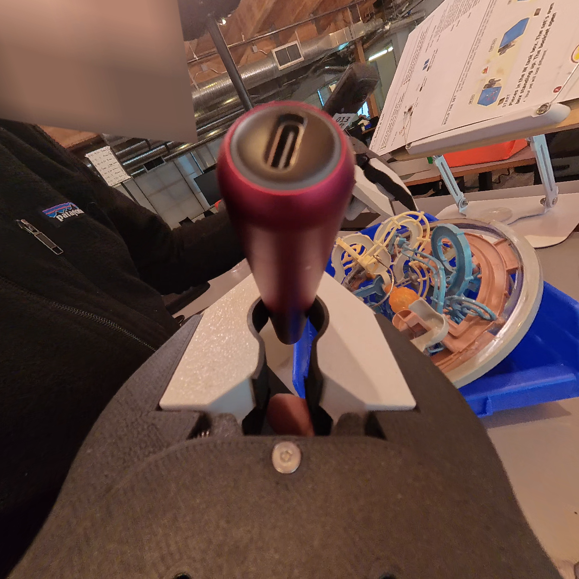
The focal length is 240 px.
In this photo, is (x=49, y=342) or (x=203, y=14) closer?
(x=49, y=342)

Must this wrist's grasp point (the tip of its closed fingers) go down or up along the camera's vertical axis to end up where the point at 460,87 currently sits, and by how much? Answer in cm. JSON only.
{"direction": "up", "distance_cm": 29.7}

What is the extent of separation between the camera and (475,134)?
1.136 feet

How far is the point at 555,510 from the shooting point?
6.39 inches

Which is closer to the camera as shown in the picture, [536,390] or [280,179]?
[280,179]

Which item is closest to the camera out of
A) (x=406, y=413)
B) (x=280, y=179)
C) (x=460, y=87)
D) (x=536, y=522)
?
(x=280, y=179)

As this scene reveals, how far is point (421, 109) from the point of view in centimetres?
43.6

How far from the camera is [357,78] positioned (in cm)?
27.5

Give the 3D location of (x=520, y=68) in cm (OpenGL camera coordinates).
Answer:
(29.6, 28.3, -31.2)

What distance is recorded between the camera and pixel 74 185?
11.39 inches

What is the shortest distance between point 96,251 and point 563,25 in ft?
1.955

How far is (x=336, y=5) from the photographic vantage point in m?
4.927

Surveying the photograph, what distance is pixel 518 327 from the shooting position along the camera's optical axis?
159 mm

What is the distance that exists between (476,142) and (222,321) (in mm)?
466

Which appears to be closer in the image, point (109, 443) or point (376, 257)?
point (109, 443)

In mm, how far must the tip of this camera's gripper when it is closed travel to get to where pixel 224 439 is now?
112

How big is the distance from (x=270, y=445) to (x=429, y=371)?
0.166 ft

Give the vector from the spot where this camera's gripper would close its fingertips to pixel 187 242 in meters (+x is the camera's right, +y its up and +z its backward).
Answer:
(-0.192, 0.074, -0.301)

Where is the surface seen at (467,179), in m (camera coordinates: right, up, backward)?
(1.757, 1.087, -2.396)

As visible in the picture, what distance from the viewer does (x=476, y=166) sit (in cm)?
146.7

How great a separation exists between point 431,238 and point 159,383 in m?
0.251

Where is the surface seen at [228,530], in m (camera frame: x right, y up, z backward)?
(-0.010, -0.040, -0.040)

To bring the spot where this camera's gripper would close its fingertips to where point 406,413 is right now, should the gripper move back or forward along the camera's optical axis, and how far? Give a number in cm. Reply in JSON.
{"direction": "back", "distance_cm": 9.1}

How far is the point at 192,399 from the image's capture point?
6.4 centimetres

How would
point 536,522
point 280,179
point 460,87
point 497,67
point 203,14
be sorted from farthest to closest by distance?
point 203,14, point 460,87, point 497,67, point 536,522, point 280,179

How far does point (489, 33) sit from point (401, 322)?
1.541 feet

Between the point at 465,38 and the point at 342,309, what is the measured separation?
56.5cm
